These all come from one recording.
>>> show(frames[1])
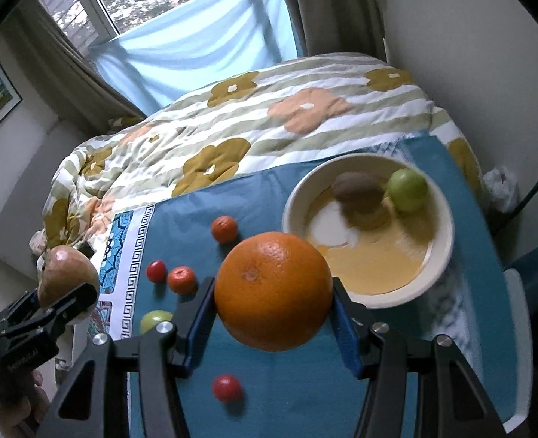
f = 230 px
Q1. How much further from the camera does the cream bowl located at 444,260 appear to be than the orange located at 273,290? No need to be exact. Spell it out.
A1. nine centimetres

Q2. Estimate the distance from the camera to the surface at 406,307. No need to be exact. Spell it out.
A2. twenty centimetres

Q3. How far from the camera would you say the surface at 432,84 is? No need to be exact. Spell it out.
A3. seventy-one centimetres

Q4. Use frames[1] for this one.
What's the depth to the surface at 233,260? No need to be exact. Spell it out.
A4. ten centimetres

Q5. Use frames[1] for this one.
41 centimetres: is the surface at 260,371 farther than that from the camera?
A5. no

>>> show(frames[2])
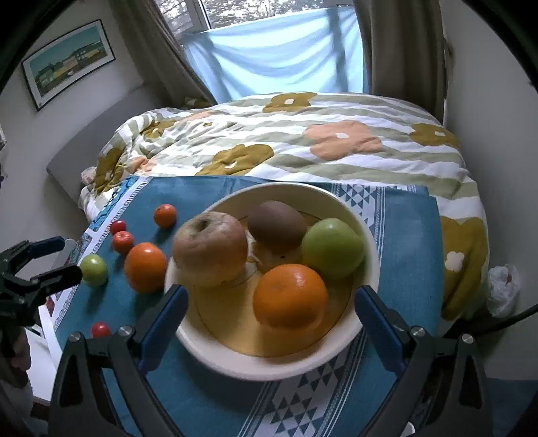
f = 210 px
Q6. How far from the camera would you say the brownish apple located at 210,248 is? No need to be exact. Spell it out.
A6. sixteen centimetres

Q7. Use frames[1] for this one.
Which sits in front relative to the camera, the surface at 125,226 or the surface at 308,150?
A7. the surface at 125,226

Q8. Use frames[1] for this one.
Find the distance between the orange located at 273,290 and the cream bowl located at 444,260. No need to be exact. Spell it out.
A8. twenty centimetres

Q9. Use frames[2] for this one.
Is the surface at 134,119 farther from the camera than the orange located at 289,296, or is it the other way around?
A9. the surface at 134,119

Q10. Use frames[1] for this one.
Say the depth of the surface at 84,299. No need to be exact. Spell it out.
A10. thirteen centimetres

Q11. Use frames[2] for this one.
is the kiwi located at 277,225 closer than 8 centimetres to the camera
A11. no

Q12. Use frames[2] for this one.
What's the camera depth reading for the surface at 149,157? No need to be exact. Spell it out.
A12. ninety-nine centimetres

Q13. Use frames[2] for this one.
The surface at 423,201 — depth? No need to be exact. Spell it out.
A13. twenty centimetres

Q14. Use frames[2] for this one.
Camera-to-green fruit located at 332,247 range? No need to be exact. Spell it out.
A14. fifteen centimetres

